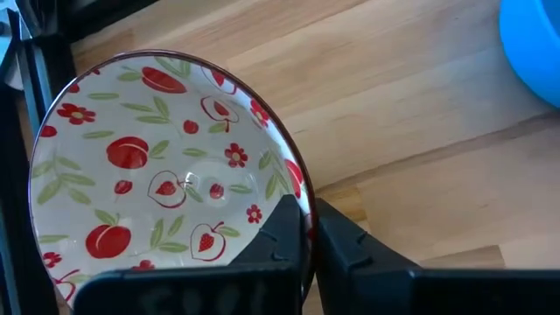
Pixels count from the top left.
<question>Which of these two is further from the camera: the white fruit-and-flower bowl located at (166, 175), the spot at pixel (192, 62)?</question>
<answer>the white fruit-and-flower bowl located at (166, 175)</answer>
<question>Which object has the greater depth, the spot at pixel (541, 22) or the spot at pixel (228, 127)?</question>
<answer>the spot at pixel (228, 127)</answer>
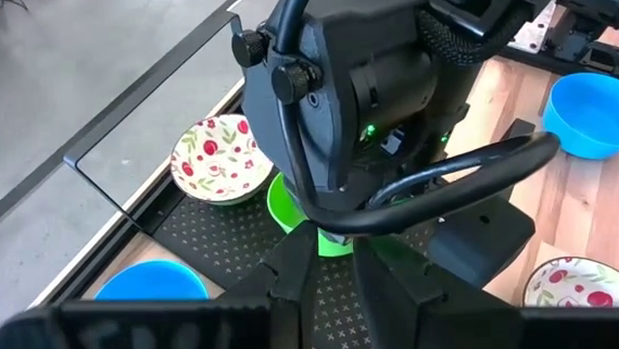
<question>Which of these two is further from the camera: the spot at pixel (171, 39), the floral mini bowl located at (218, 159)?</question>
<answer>the spot at pixel (171, 39)</answer>
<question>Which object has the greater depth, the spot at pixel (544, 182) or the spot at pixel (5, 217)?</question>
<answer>the spot at pixel (5, 217)</answer>
